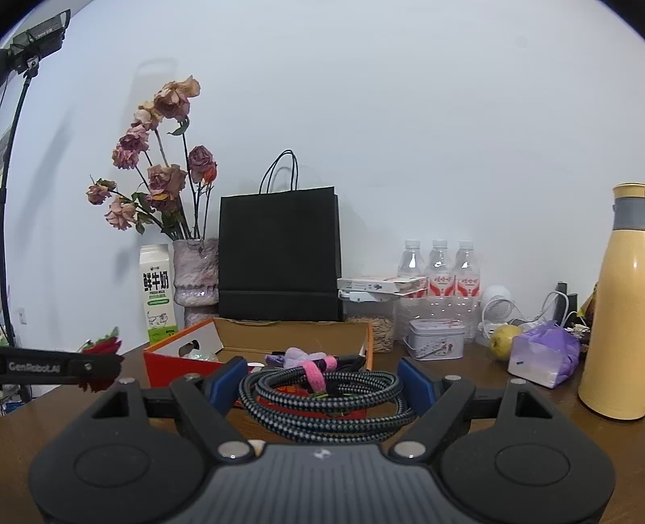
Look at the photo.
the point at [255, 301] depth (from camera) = 60 cm
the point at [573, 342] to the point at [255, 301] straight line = 62 cm
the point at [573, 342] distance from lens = 38 cm
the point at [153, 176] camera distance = 48 cm
